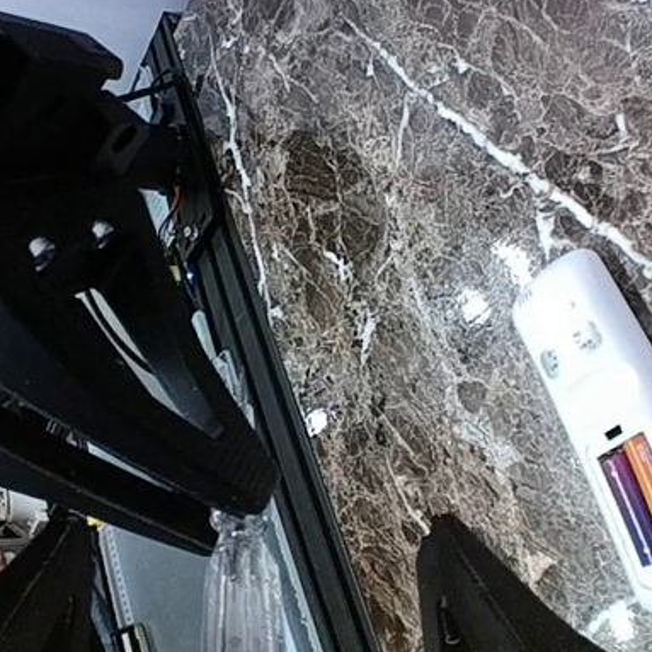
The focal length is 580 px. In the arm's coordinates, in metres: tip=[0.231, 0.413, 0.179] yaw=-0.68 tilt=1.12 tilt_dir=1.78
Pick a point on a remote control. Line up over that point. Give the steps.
Remote control: at (627, 428)
Going straight down, the gripper lands at: (619, 432)
Gap right in the picture ≈ 0.003 m
Gap up in the picture ≈ 0.001 m
Picture right, in the arm's axes = (cos(yaw), sin(yaw)) = (cos(-0.68), sin(-0.68)) = (0.778, -0.629)
Picture up, in the arm's axes = (-sin(yaw), cos(yaw)) = (0.629, 0.778)
Move = gap right × picture right + gap up × picture up = 0.003 × (0.778, -0.629) + 0.001 × (0.629, 0.778) = (0.003, -0.001) m
Goal = tip + move = (0.231, 0.413) + (0.003, -0.001) = (0.234, 0.412) m
Length of the move = √(0.003² + (-0.001)²) = 0.003 m
Lined up before the move (within 0.02 m)? 0.003 < 0.02, so yes
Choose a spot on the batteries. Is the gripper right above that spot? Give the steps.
Batteries: at (647, 494)
Going straight down, the gripper lands at: (619, 432)
Gap right in the picture ≈ 0.013 m
Gap up in the picture ≈ -0.022 m
Picture right, in the arm's axes = (cos(yaw), sin(yaw)) = (cos(-0.68), sin(-0.68)) = (0.778, -0.629)
Picture up, in the arm's axes = (-sin(yaw), cos(yaw)) = (0.629, 0.778)
Move = gap right × picture right + gap up × picture up = 0.013 × (0.778, -0.629) + (-0.022) × (0.629, 0.778) = (-0.004, -0.025) m
Goal = tip + move = (0.231, 0.413) + (-0.004, -0.025) = (0.227, 0.388) m
Length of the move = √((-0.004)² + (-0.025)²) = 0.025 m
Lined up (within 0.02 m)? 0.025 ≥ 0.02, so no
